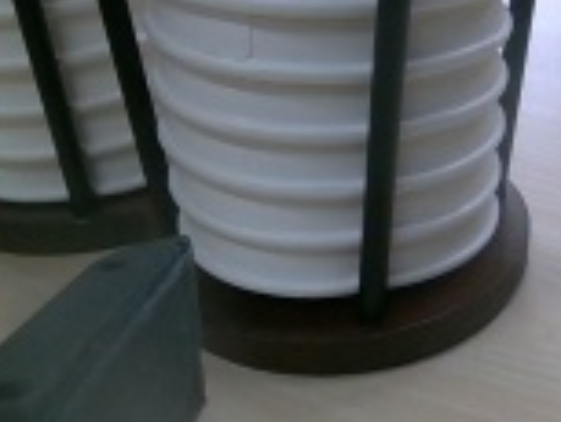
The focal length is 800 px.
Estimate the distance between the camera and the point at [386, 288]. 7 in.
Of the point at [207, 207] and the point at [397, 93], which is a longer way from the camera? The point at [207, 207].
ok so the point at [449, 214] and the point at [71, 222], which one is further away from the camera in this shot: The point at [71, 222].
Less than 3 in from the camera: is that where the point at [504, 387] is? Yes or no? No.
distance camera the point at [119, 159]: 10 in.
